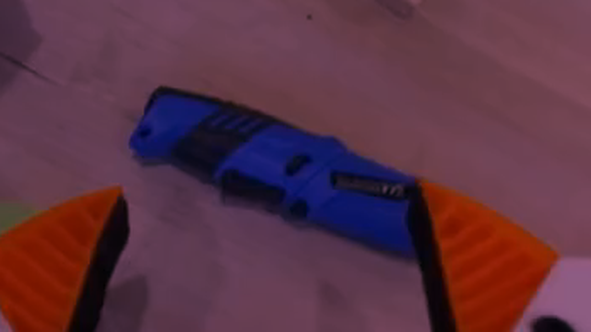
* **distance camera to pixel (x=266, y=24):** 0.416m.
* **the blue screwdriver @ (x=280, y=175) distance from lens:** 0.337m.
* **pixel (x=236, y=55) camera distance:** 0.400m.
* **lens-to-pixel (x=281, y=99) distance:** 0.399m.
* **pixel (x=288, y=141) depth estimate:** 0.342m.
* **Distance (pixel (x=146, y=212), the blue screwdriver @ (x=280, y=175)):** 0.078m.
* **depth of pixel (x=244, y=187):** 0.339m.
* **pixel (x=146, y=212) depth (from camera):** 0.343m.
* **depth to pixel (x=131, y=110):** 0.361m.
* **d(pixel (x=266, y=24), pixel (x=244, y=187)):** 0.132m.
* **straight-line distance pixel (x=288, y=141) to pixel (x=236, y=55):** 0.089m.
